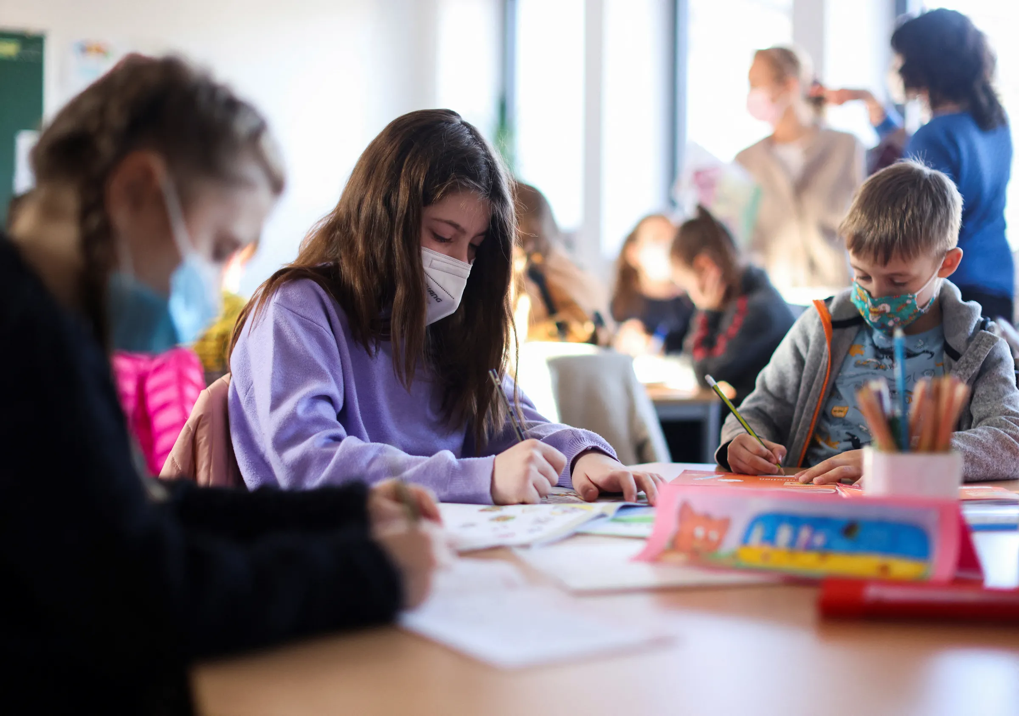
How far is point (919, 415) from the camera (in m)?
0.85
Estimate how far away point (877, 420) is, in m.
0.82
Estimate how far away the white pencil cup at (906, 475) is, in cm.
82.2
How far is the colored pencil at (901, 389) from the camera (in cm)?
82.8
